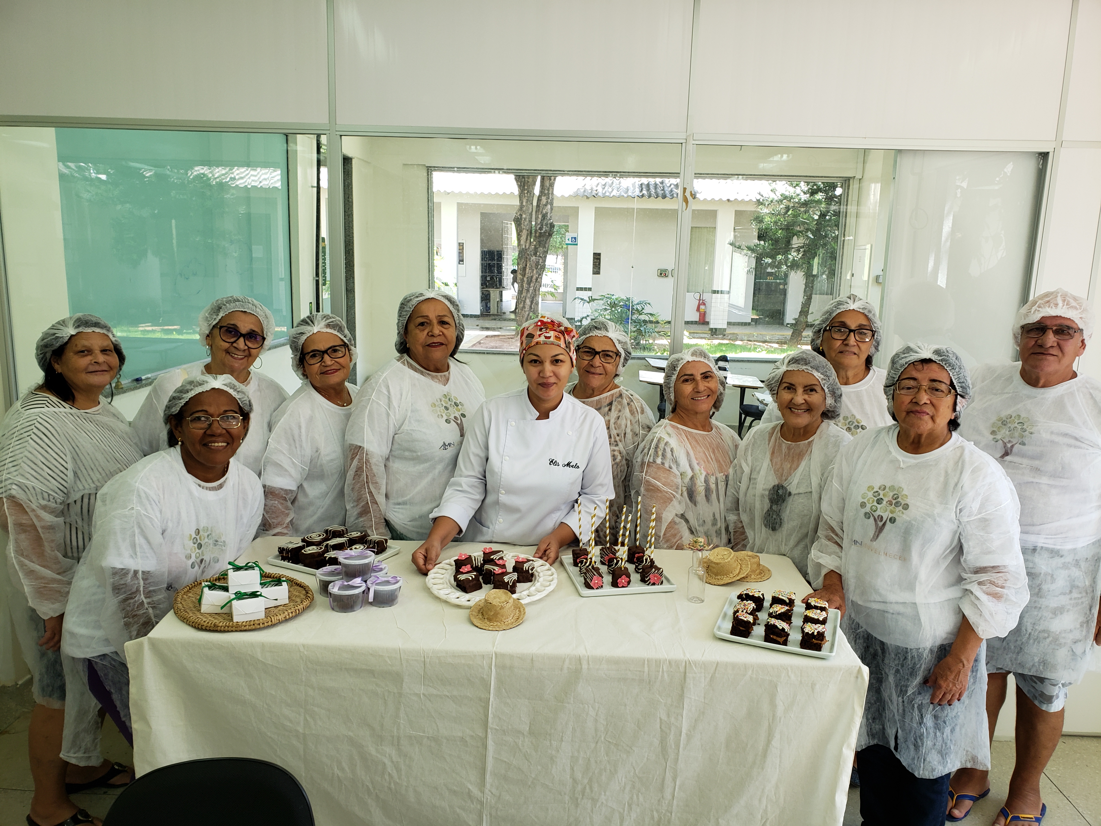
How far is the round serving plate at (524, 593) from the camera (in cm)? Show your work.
Opposite edges: (425, 580), (556, 584)
Actual size ≈ 34.3 cm
Size in pixels = √((556 - 425)² + (584 - 580)²) = 131 px
Focal length ≈ 830 px
Depth = focal length × actual size / size in pixels = 830 × 34.3 / 131 = 217.3 cm
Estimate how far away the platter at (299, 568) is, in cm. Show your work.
Opposite edges: (268, 563), (399, 551)
Actual size ≈ 38.9 cm
Size in pixels = √((399 - 268)² + (563 - 551)²) = 132 px
Depth = focal length × actual size / size in pixels = 830 × 38.9 / 132 = 244.6 cm
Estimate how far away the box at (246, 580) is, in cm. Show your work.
Opposite edges: (227, 579), (260, 579)
Actual size ≈ 8.1 cm
Size in pixels = 260 - 227 = 33 px
Depth = focal length × actual size / size in pixels = 830 × 8.1 / 33 = 203.7 cm
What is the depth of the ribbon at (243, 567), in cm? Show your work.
Opposite edges: (228, 562), (264, 574)
Actual size ≈ 9.0 cm
Size in pixels = √((264 - 228)² + (574 - 562)²) = 38 px
Depth = focal length × actual size / size in pixels = 830 × 9.0 / 38 = 196.6 cm
